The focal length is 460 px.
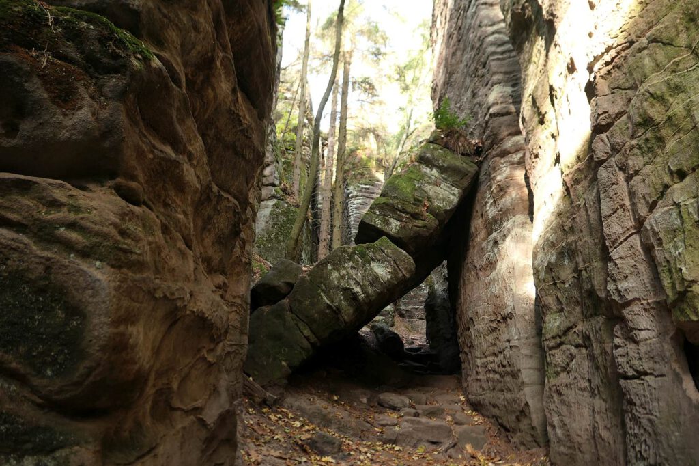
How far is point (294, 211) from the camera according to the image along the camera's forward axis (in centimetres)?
1666

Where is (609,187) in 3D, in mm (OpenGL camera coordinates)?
(2992, 521, -5316)

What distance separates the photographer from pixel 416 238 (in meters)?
10.3

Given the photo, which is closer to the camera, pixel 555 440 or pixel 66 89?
pixel 66 89

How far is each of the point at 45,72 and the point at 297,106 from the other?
22.7 meters

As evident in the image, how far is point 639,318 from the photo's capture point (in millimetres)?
4617

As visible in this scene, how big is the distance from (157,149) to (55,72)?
702 mm

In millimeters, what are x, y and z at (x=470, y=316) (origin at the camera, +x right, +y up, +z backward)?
(2610, -1801, -9969)

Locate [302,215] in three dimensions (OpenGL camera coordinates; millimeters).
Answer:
(-1285, 472, -12539)

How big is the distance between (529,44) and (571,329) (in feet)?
18.4

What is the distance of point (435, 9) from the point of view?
1708 cm

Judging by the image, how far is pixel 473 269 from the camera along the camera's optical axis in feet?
33.2

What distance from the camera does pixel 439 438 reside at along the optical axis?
769 centimetres

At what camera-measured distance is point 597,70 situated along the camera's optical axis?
18.8ft

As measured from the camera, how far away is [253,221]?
695cm

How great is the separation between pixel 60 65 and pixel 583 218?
5862mm

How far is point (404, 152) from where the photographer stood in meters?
20.7

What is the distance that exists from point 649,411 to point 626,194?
2.23 meters

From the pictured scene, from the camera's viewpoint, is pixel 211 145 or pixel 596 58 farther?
pixel 596 58

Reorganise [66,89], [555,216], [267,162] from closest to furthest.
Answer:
[66,89] < [555,216] < [267,162]

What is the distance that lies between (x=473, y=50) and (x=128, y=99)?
11.3m

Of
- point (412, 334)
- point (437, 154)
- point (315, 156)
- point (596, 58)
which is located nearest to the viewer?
point (596, 58)

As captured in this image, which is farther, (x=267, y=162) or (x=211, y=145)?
(x=267, y=162)
